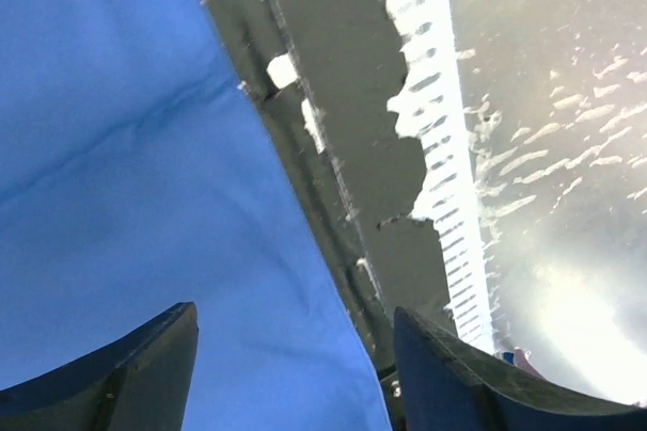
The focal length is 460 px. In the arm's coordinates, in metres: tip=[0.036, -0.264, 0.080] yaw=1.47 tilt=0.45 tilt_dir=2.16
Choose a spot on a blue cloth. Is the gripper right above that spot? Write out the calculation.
Blue cloth: pixel (73, 197)
Spot straight below the gripper: (241, 220)
Error right in the picture ~ -0.063 m
Error up in the picture ~ 0.022 m
Picture right, in the arm's axes = (cos(yaw), sin(yaw)) = (cos(1.47), sin(1.47)) = (0.101, 0.995)
Picture up, in the arm's axes = (-sin(yaw), cos(yaw)) = (-0.995, 0.101)
Move = error right * picture right + error up * picture up = -0.063 * (0.101, 0.995) + 0.022 * (-0.995, 0.101) = (-0.028, -0.060) m
New position = tip + move = (0.036, -0.264) + (-0.028, -0.060) = (0.008, -0.324) m
Length of the move = sqrt((-0.028)**2 + (-0.060)**2) = 0.066 m
Lined up (within 0.02 m)? 0.066 >= 0.02, so no
